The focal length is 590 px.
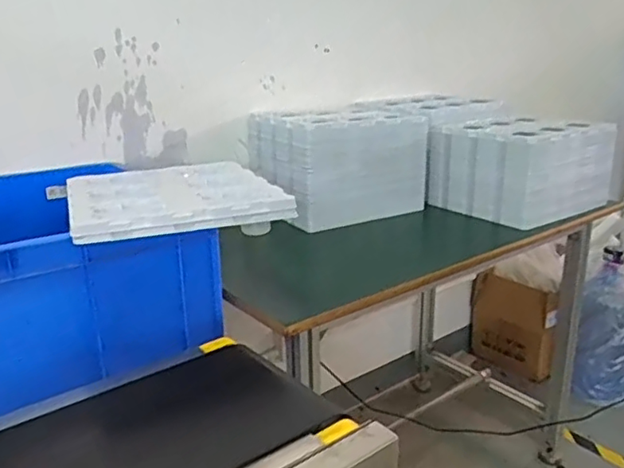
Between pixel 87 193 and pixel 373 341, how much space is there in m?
1.202

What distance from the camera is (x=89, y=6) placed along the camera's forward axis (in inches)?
44.12

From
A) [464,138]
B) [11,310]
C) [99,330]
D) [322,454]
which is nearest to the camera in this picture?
[322,454]

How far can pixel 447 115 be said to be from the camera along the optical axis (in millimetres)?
1327

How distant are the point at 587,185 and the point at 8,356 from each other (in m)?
1.153

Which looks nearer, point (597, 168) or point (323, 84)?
point (597, 168)

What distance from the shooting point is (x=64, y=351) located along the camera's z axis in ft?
2.548

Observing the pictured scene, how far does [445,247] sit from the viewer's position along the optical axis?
4.614 ft

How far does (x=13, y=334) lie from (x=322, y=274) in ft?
2.339

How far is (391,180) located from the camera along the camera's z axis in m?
1.313

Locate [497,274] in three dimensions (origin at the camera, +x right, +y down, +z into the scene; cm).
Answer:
(66.0, 14.3, 209.8)

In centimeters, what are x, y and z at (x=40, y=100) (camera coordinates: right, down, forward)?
(-52.2, -25.7, 113.4)

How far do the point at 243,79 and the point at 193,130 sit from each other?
170 millimetres

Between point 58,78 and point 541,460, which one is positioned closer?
point 58,78

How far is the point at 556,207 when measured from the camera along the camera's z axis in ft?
4.148

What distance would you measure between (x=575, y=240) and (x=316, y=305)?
0.650 m

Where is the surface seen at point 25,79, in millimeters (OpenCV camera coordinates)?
(-541, -291, 1112)

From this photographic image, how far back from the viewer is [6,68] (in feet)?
3.585

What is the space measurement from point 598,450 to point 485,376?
356mm

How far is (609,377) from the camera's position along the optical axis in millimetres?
1753

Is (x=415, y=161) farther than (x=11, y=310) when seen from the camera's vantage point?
Yes

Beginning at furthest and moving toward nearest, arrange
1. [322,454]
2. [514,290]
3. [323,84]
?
[514,290]
[323,84]
[322,454]

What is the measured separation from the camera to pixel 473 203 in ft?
4.369
